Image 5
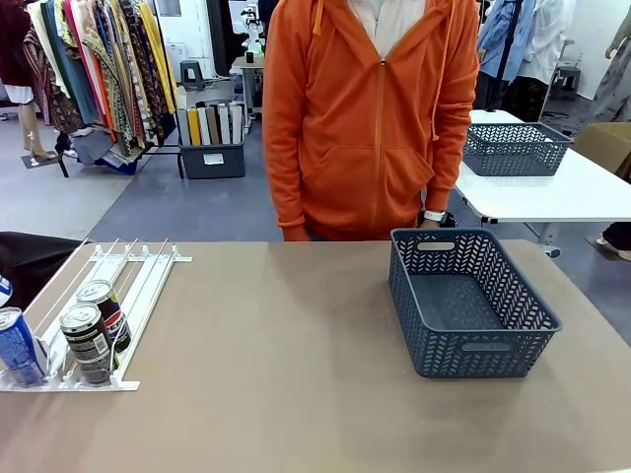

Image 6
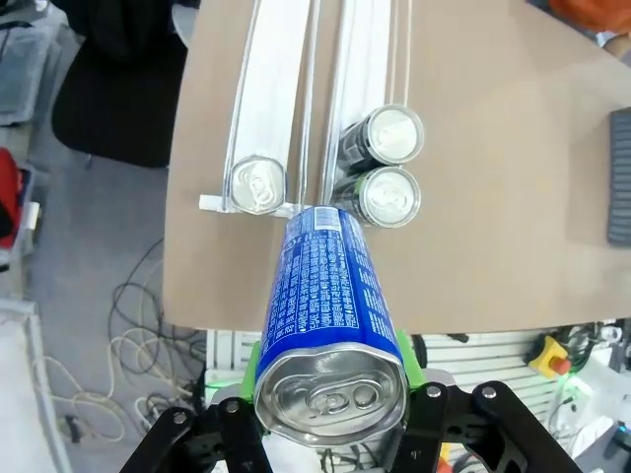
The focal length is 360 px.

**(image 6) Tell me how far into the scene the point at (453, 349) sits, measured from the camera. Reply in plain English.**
The point at (453, 349) has a depth from the camera of 66.6 cm.

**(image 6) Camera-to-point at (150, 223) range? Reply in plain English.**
The photo places the point at (150, 223) at a depth of 128.9 cm.

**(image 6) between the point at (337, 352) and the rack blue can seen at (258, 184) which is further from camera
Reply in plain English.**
In terms of distance to the camera, between the point at (337, 352) and the rack blue can seen at (258, 184) the larger belongs to the rack blue can seen at (258, 184).

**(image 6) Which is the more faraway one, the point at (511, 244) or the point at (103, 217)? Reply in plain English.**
Of the point at (511, 244) and the point at (103, 217), the one with the larger depth is the point at (103, 217).

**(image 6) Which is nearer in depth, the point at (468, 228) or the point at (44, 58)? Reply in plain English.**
Comparing the point at (468, 228) with the point at (44, 58), the nearer to the camera is the point at (468, 228).

